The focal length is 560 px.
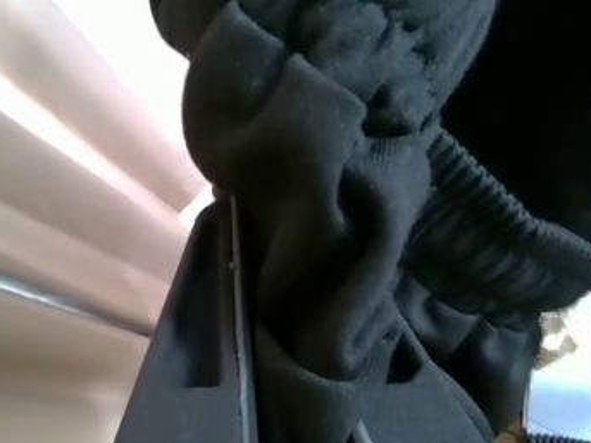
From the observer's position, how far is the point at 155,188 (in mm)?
1075

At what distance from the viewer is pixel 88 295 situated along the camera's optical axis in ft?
2.733

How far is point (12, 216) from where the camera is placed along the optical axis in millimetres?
697

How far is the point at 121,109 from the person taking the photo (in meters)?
0.905

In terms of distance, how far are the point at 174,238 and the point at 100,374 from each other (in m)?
0.344

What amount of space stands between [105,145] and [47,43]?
0.205 m

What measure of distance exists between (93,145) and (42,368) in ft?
1.139

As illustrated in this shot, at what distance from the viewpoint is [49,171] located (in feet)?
2.493

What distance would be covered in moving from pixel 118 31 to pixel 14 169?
300mm

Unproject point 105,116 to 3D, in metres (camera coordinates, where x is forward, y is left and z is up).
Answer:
(0.867, 0.302, 0.168)

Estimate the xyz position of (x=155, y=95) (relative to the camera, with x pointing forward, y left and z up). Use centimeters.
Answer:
(100.5, 25.5, 22.9)

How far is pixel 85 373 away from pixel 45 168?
350 mm

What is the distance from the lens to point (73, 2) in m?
0.748

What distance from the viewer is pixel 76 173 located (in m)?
0.813

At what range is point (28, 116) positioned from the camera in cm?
70.3

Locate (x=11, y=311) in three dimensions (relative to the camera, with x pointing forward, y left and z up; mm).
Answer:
(678, 366, -115)

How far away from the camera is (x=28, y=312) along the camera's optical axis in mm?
710
